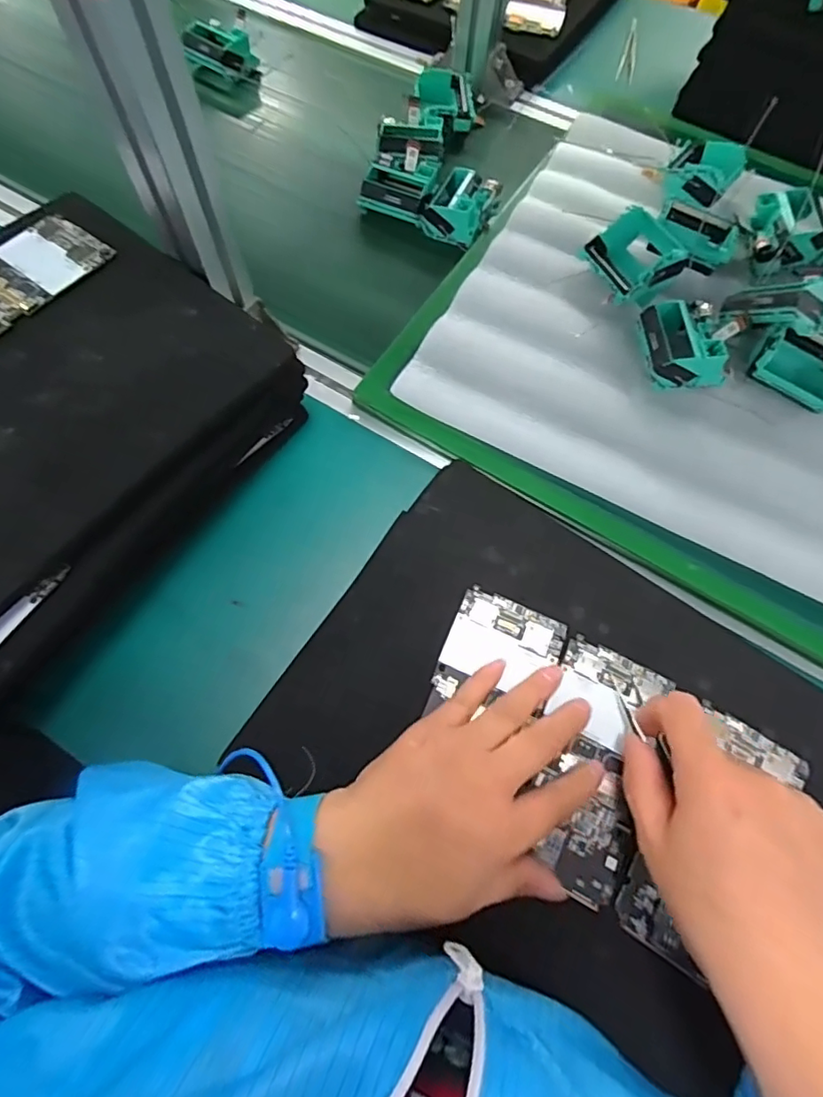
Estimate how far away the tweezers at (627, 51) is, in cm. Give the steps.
Edge pixels: (636, 18), (622, 83)
Actual size parallel to the image plane ≈ 8.2 cm
Size in the image = √((636 - 622)² + (83 - 18)²) = 66 px
Focal length ≈ 540 px
Depth = focal length · actual size / size in the image = 540 · 8.2 / 66 = 67.1 cm
